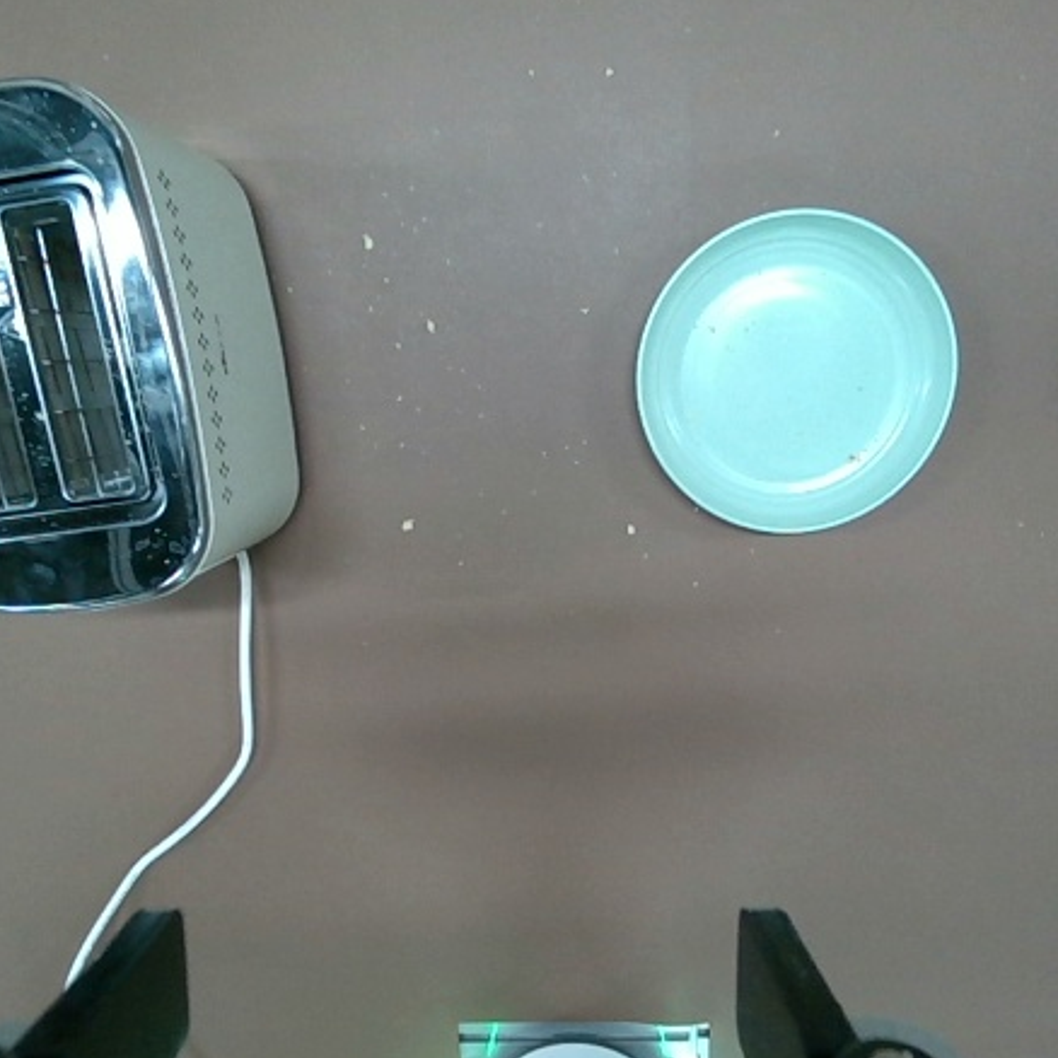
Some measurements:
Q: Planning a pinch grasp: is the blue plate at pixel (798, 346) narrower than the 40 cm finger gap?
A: Yes
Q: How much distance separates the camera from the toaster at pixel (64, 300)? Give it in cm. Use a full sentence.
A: The toaster at pixel (64, 300) is at a depth of 46.1 cm.
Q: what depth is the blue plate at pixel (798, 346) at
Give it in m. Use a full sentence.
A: The camera is separated from the blue plate at pixel (798, 346) by 0.594 m.
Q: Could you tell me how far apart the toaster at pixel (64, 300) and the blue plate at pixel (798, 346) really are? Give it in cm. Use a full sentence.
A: The distance separating the toaster at pixel (64, 300) and the blue plate at pixel (798, 346) is roughly 42.4 cm.
